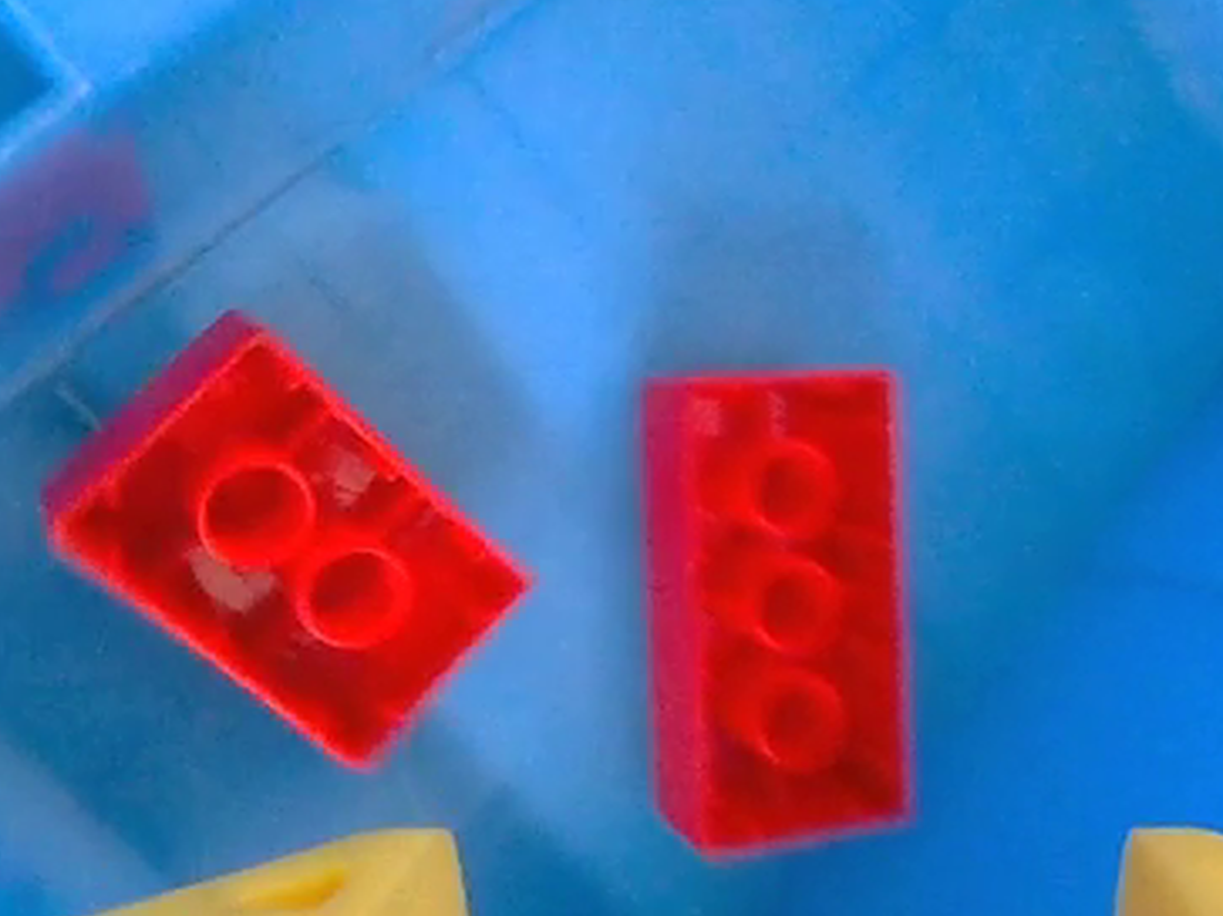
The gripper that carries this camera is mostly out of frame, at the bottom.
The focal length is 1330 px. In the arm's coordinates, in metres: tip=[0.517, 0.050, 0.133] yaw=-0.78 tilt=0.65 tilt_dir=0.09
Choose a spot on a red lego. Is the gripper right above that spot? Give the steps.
Red lego: at (234, 503)
Going straight down, the gripper lands at: (462, 680)
Offset right in the picture ≈ -0.032 m
Offset up in the picture ≈ 0.026 m
Picture right, in the arm's axes = (cos(yaw), sin(yaw)) = (cos(-0.78), sin(-0.78)) = (0.711, -0.703)
Picture up, in the arm's axes = (-sin(yaw), cos(yaw)) = (0.703, 0.711)
Move = offset right × picture right + offset up × picture up = -0.032 × (0.711, -0.703) + 0.026 × (0.703, 0.711) = (-0.004, 0.041) m
New position = tip + move = (0.517, 0.050) + (-0.004, 0.041) = (0.513, 0.091) m
Length of the move = √((-0.004)² + 0.041²) = 0.041 m
Lined up (within 0.02 m)? 0.041 ≥ 0.02, so no
